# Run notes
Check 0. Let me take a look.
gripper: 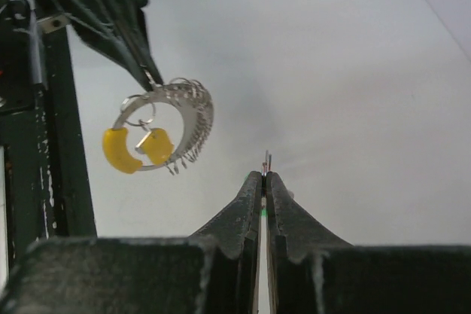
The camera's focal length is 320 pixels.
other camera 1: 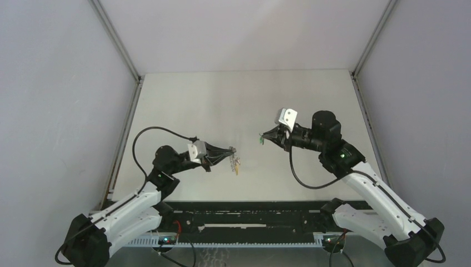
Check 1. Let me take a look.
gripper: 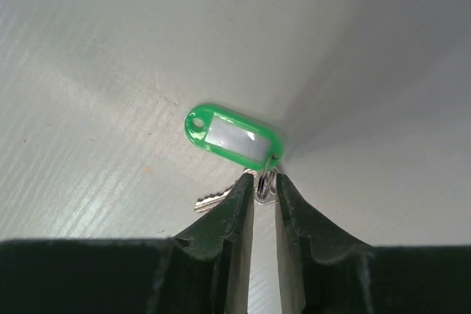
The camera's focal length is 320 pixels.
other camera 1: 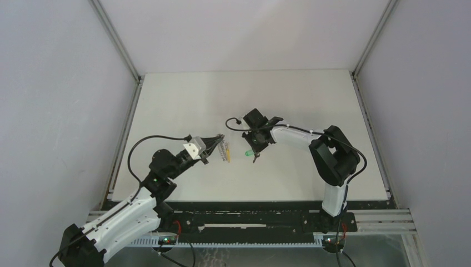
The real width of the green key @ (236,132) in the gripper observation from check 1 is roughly 2.4 centimetres.
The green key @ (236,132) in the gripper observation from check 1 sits 15.6 centimetres from the camera.
